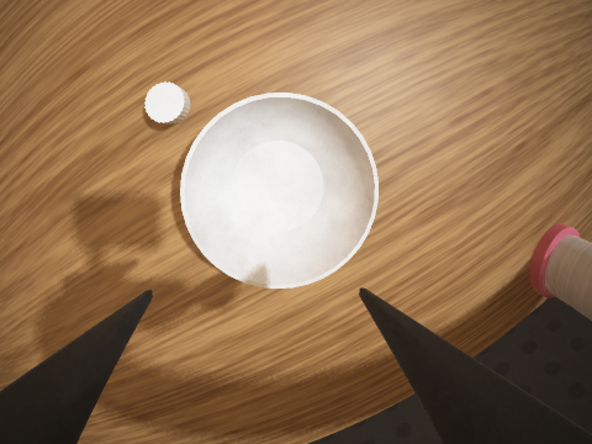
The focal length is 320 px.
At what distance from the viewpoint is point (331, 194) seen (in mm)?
245

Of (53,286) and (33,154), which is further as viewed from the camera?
(53,286)

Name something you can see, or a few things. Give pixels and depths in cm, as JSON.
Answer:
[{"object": "bowl", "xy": [279, 190], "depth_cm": 24.4}, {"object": "cap", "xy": [167, 102], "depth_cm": 20.0}]

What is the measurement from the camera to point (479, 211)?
0.904ft

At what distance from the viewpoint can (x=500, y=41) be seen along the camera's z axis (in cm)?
23.5

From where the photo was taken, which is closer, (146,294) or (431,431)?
(146,294)

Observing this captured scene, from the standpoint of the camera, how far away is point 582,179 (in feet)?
0.94

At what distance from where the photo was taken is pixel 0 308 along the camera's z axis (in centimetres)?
24.1

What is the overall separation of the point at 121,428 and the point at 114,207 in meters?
0.29

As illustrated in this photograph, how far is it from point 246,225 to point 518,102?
0.29m

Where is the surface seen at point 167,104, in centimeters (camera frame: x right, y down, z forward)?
(-8.9, -8.3, 20.1)

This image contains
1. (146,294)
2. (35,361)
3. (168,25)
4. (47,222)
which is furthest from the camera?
(35,361)

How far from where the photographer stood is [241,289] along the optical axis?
26.5 centimetres

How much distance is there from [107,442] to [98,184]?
1.151ft

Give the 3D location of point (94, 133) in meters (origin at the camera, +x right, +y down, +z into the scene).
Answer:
(-0.163, -0.073, 0.216)

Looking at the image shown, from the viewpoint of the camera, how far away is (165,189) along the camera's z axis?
0.24 meters

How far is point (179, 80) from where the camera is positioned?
0.710 feet

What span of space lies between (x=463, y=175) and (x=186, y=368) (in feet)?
1.05
